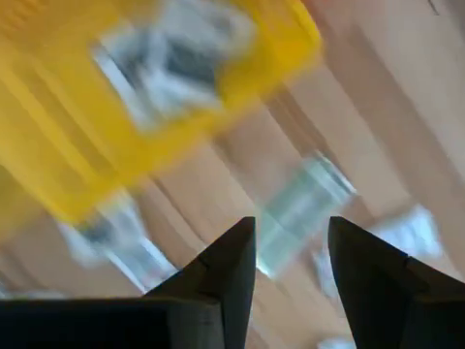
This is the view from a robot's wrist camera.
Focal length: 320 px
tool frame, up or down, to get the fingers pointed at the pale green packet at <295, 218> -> down
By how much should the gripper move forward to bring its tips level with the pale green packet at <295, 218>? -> 3.6 in
